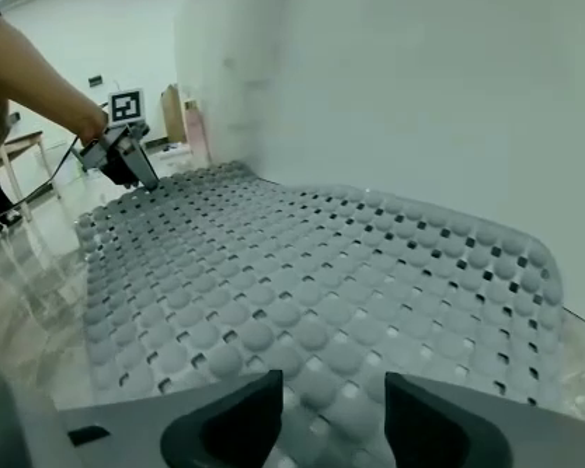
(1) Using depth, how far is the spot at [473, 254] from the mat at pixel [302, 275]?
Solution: 17.8 centimeters.
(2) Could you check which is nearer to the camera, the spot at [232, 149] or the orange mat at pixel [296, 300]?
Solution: This photo doesn't show any orange mat.
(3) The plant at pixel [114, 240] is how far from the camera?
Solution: I can't answer that: there isn't a plant in the photo.
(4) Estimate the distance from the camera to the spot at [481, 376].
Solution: 8.1 centimeters.
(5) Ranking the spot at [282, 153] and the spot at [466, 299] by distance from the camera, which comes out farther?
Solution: The spot at [282, 153].
